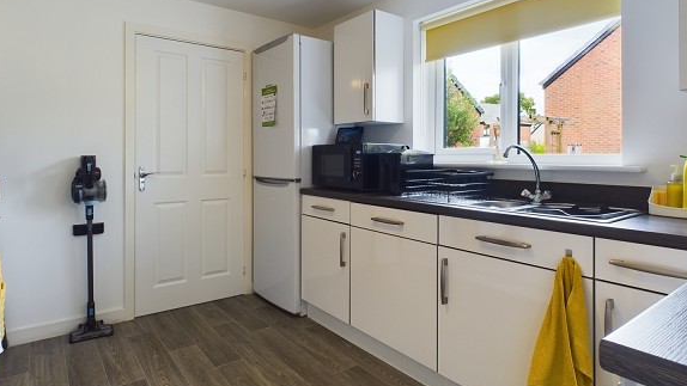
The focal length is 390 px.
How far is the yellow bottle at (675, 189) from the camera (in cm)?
155.9
